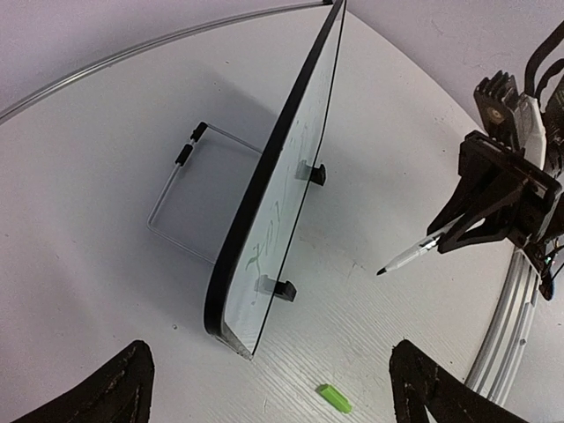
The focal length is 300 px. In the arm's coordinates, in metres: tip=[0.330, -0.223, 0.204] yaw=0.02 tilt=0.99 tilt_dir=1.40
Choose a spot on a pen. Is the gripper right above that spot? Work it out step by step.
Pen: at (429, 241)
Spot straight below the gripper: (218, 358)
Gap right in the picture ≈ 0.135 m
Gap up in the picture ≈ 0.076 m
Picture right, in the arm's axes = (cos(yaw), sin(yaw)) = (cos(0.02), sin(0.02)) = (1.000, 0.020)
Picture up, in the arm's axes = (-sin(yaw), cos(yaw)) = (-0.020, 1.000)
Move = gap right × picture right + gap up × picture up = 0.135 × (1.000, 0.020) + 0.076 × (-0.020, 1.000) = (0.133, 0.079) m
Target = tip + move = (0.330, -0.223) + (0.133, 0.079) = (0.463, -0.144) m
Length of the move = √(0.133² + 0.079²) = 0.155 m
Lined up (within 0.02 m)? 0.155 ≥ 0.02, so no
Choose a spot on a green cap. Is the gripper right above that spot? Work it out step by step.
Green cap: at (336, 398)
Spot straight below the gripper: (218, 358)
Gap right in the picture ≈ 0.123 m
Gap up in the picture ≈ -0.045 m
Picture right, in the arm's axes = (cos(yaw), sin(yaw)) = (cos(0.02), sin(0.02)) = (1.000, 0.020)
Picture up, in the arm's axes = (-sin(yaw), cos(yaw)) = (-0.020, 1.000)
Move = gap right × picture right + gap up × picture up = 0.123 × (1.000, 0.020) + (-0.045) × (-0.020, 1.000) = (0.124, -0.043) m
Target = tip + move = (0.330, -0.223) + (0.124, -0.043) = (0.454, -0.266) m
Length of the move = √(0.124² + (-0.043)²) = 0.131 m
Lined up (within 0.02 m)? 0.131 ≥ 0.02, so no
